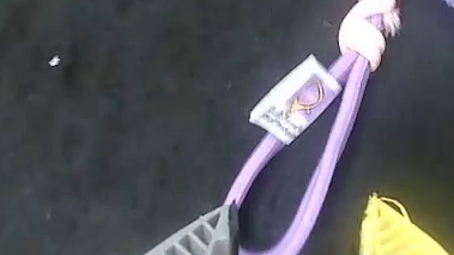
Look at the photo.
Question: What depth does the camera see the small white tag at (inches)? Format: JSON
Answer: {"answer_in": 7.7}

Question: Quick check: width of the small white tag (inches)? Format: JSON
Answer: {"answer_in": 0.7}

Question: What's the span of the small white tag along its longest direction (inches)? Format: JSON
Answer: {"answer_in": 1.2}

